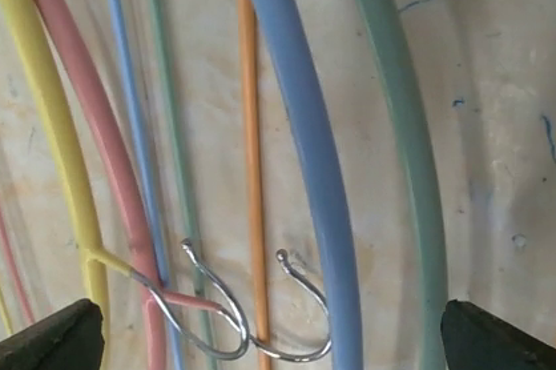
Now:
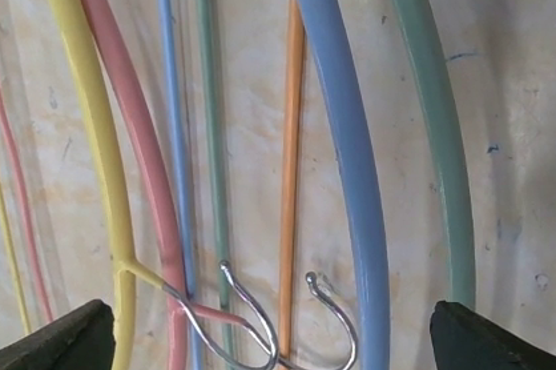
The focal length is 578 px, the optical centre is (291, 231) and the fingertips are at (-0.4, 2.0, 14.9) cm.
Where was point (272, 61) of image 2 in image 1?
[225, 28]
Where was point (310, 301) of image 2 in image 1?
[285, 281]
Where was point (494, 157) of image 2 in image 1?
[459, 111]
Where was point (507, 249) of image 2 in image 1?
[481, 210]
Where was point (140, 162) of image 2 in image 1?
[100, 145]
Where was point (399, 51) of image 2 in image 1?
[351, 2]
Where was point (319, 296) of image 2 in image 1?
[293, 274]
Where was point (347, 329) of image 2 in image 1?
[324, 308]
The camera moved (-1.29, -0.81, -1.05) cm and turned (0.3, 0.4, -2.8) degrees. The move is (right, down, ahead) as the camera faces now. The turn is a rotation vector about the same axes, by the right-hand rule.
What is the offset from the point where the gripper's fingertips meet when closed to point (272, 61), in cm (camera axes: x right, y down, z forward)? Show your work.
Same point in image 1: (225, 28)
Lens distortion: small
Without the rotation = (225, 28) rotated by (-0.3, -0.4, 2.8) degrees = (231, 28)
Parallax in x = 231 − 272 = -41 px
Pixels from centre = 231 − 291 = -60 px
Depth = (focal length × move right − pixels from centre × move ahead) ÷ parallax = (578 × (-1.29) − (-60) × (-1.05)) ÷ (-41) = (-745.62 − 63) ÷ (-41) = -808.62 ÷ (-41) = 19.7 cm
Right of the camera = (x − centre x) × depth ÷ focal length = (272 − 291) × 19.7 ÷ 578 = -0.6 cm
Down from the camera = (y − centre y) × depth ÷ focal length = (61 − 231) × 19.7 ÷ 578 = -5.8 cm
Offset = (right, down, depth) − fingertips = (-0.6, -5.8, 19.7) − (-0.4, 2.0, 14.9) = (-0.2, -7.8, 4.8) cm
Is that point where the fingertips would close? no
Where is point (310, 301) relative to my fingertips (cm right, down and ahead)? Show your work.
Same point in image 1: (285, 281)
Lens distortion: small
Without the rotation = (285, 281) rotated by (-0.3, -0.4, 2.8) degrees = (278, 284)
Parallax in x = 278 − 310 = -32 px
Pixels from centre = 278 − 291 = -13 px
Depth = (focal length × move right − pixels from centre × move ahead) ÷ parallax = (578 × (-1.29) − (-13) × (-1.05)) ÷ (-32) = (-745.62 − 13.65) ÷ (-32) = -759.27 ÷ (-32) = 23.7 cm
Right of the camera = (x − centre x) × depth ÷ focal length = (310 − 291) × 23.7 ÷ 578 = 0.8 cm
Down from the camera = (y − centre y) × depth ÷ focal length = (301 − 231) × 23.7 ÷ 578 = 2.9 cm
Offset = (right, down, depth) − fingertips = (0.8, 2.9, 23.7) − (-0.4, 2.0, 14.9) = (1.2, 0.9, 8.8) cm
Is that point where the fingertips would close? no
